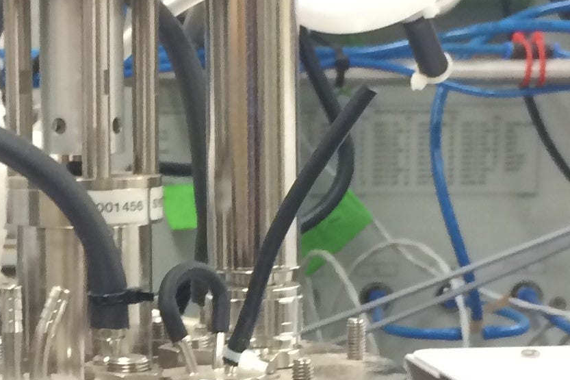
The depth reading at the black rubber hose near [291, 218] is 24 inches.
